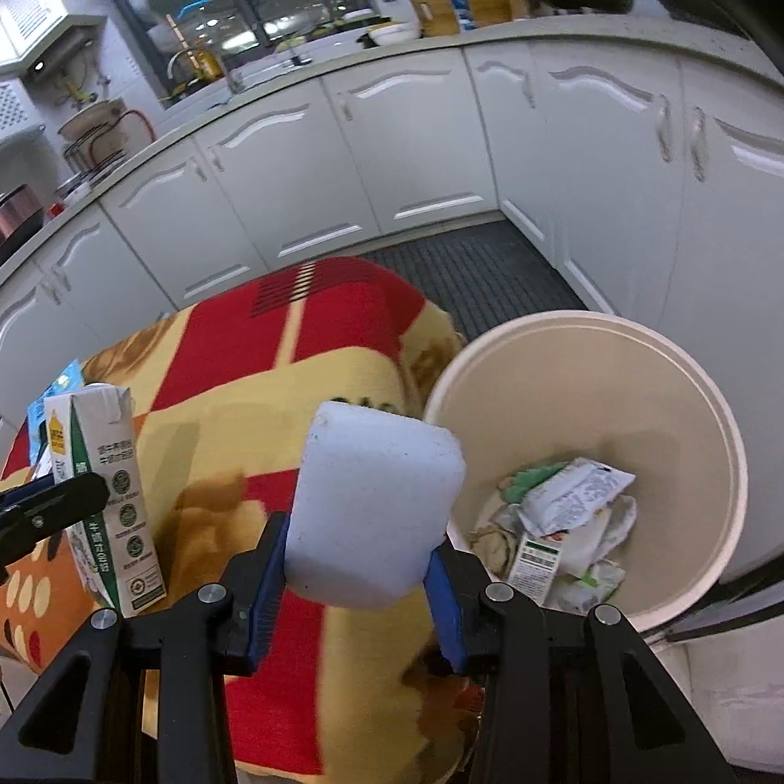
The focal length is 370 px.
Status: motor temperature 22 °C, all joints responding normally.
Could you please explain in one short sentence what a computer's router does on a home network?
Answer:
A router passes data between the devices on a home network and the internet.
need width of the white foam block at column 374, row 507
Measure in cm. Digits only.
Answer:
4.0
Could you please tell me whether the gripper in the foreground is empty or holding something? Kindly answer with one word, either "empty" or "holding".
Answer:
Holding
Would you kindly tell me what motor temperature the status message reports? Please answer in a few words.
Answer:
22 °C
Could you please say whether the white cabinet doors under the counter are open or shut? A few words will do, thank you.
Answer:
They are shut
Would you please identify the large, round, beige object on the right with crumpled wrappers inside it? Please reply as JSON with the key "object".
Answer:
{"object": "trash bin"}
